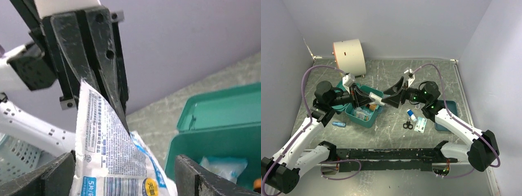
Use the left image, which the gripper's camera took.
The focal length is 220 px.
### Where does the packet at x=117, y=166 sit laterally compared with the fingertips in cm? Answer in JSON. Count right as positive.
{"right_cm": -0.8}

